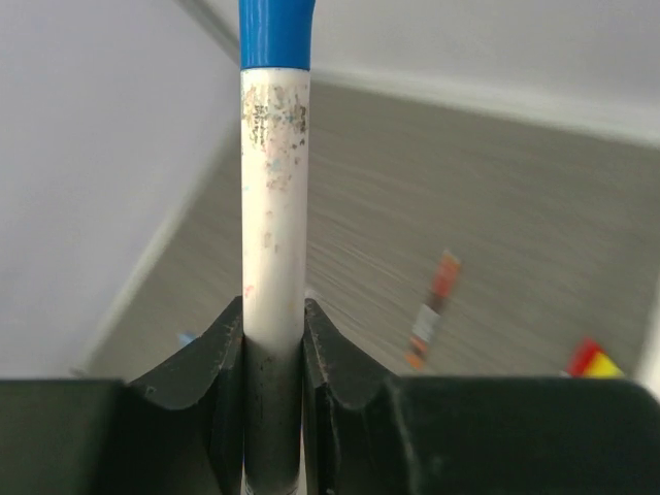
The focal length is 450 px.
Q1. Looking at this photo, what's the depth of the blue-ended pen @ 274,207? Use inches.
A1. 3.8 in

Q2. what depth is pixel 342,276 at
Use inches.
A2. 20.2 in

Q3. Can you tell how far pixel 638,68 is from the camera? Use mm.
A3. 400 mm

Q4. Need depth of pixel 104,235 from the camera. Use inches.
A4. 30.1 in

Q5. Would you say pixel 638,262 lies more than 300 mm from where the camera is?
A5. Yes

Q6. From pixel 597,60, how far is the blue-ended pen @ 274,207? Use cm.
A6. 42.7 cm

